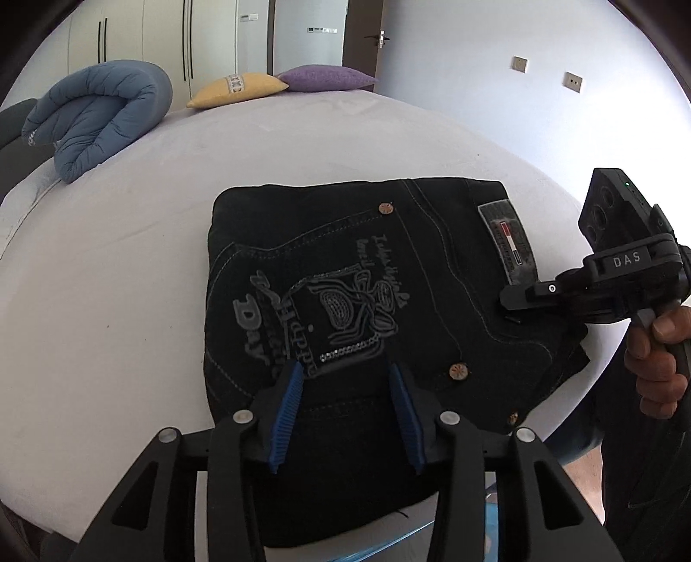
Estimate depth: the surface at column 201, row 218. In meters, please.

The depth is 0.243 meters.

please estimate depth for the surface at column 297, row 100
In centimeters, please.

It's roughly 69.4 centimeters from the lens.

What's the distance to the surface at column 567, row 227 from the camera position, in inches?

The surface at column 567, row 227 sits about 11.3 inches away.

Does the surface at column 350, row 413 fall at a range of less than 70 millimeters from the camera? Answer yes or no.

No

